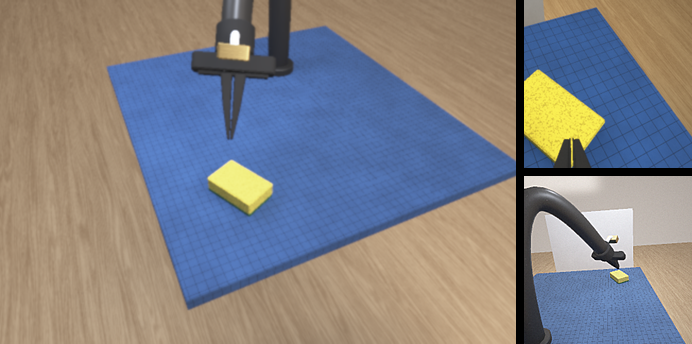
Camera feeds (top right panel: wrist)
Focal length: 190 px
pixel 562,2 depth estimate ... 160 centimeters.
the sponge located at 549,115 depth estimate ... 20 centimeters.
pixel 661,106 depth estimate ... 28 centimeters.
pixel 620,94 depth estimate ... 27 centimeters.
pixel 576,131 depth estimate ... 20 centimeters.
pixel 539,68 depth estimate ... 26 centimeters.
